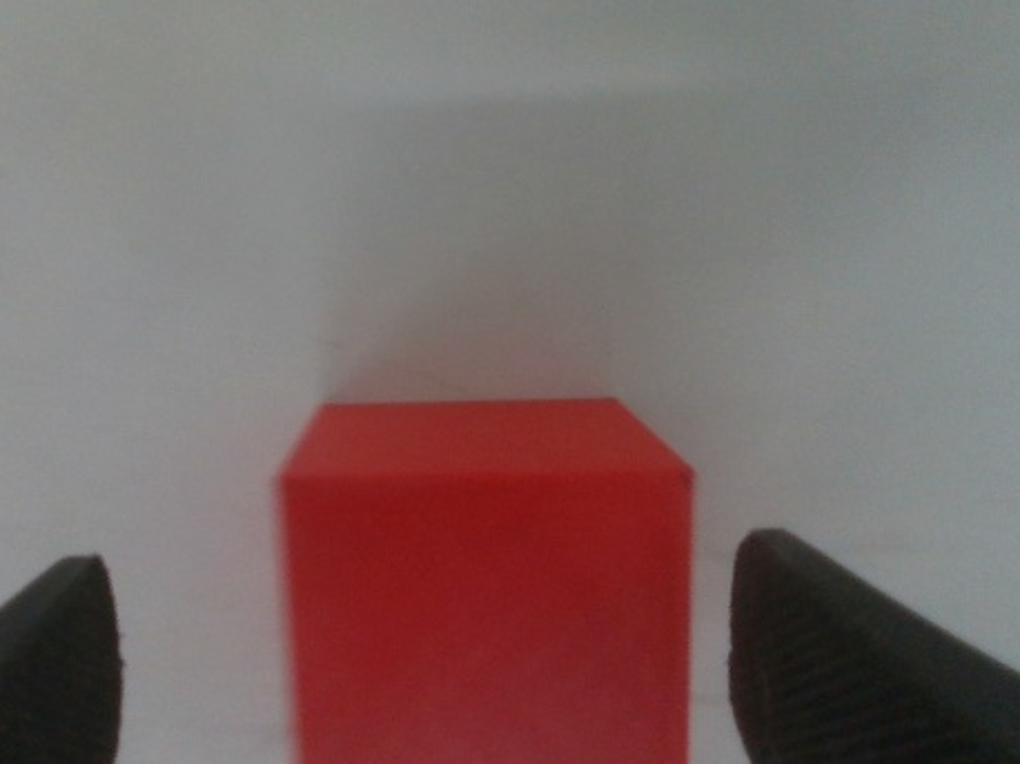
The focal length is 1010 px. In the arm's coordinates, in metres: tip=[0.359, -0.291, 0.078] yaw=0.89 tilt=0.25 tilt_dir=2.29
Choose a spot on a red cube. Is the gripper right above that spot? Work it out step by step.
Red cube: pixel (486, 517)
Going straight down, the gripper lands at: (434, 609)
Offset right in the picture: about 0.007 m
Offset up in the picture: about 0.011 m
Picture right, in the arm's axes = (cos(yaw), sin(yaw)) = (cos(0.89), sin(0.89)) = (0.629, 0.777)
Picture up, in the arm's axes = (-sin(yaw), cos(yaw)) = (-0.777, 0.629)
Move = offset right * picture right + offset up * picture up = 0.007 * (0.629, 0.777) + 0.011 * (-0.777, 0.629) = (-0.004, 0.012) m
Goal = tip + move = (0.359, -0.291) + (-0.004, 0.012) = (0.355, -0.279) m
Distance to move = sqrt((-0.004)^2 + 0.012^2) = 0.013 m
Lined up (within 0.02 m)? 0.013 < 0.02, so yes
